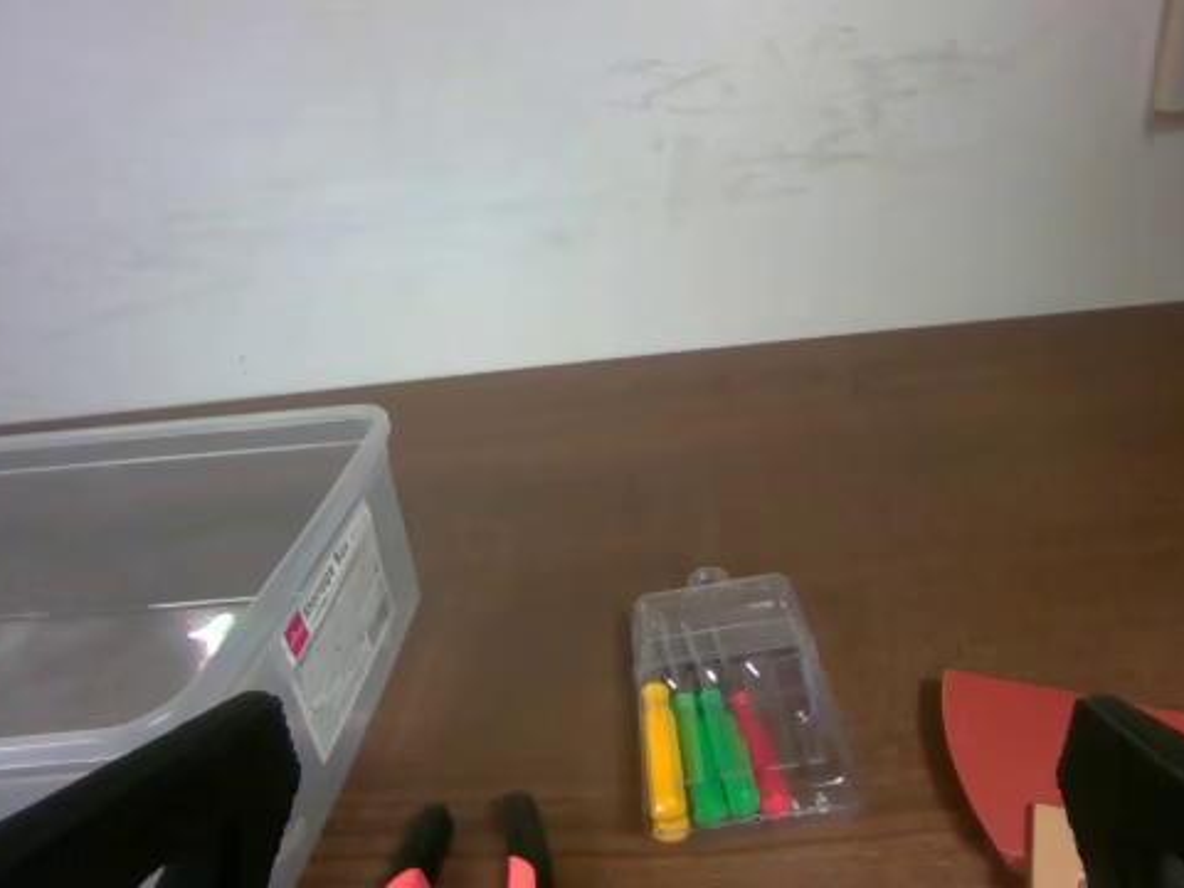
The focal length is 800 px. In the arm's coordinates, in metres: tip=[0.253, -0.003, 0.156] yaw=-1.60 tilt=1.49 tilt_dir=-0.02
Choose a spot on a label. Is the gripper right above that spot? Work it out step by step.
Label: pixel (339, 625)
Where the gripper would land: below the picture
Gap right in the picture ~ -0.140 m
Gap up in the picture ~ 0.159 m
Picture right, in the arm's axes = (cos(yaw), sin(yaw)) = (cos(-1.60), sin(-1.60)) = (-0.029, -1.000)
Picture up, in the arm's axes = (-sin(yaw), cos(yaw)) = (1.000, -0.029)
Move = gap right * picture right + gap up * picture up = -0.140 * (-0.029, -1.000) + 0.159 * (1.000, -0.029) = (0.163, 0.135) m
Target = tip + move = (0.253, -0.003) + (0.163, 0.135) = (0.416, 0.132) m
Length of the move = sqrt(0.163**2 + 0.135**2) = 0.212 m
Lined up (within 0.02 m)? 0.212 >= 0.02, so no
